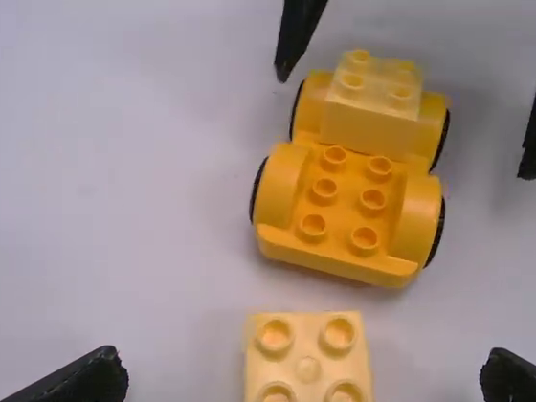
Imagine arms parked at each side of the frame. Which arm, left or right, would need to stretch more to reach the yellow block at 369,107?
left

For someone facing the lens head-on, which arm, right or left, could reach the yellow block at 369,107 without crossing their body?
left

